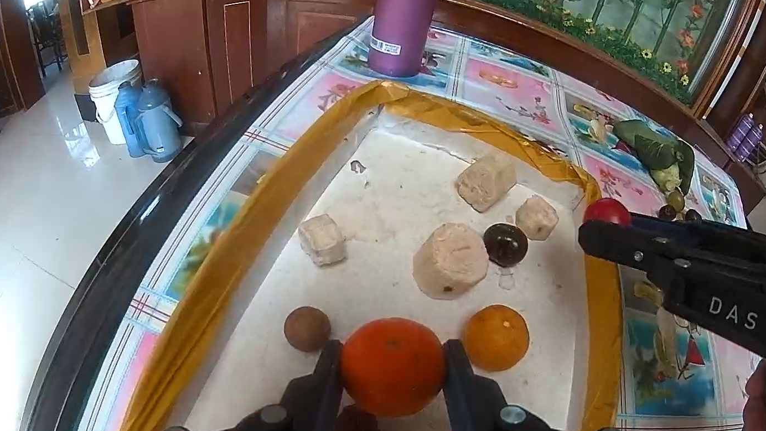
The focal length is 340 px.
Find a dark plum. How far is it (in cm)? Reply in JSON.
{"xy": [505, 244], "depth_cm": 19.2}
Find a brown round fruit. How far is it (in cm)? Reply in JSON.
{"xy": [308, 328], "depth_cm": 14.1}
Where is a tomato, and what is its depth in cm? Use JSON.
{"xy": [607, 213], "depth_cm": 14.8}
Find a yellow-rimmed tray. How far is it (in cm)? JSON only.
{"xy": [264, 190], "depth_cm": 14.6}
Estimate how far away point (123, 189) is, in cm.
110.2
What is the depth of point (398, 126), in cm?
24.2
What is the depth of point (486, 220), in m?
0.223
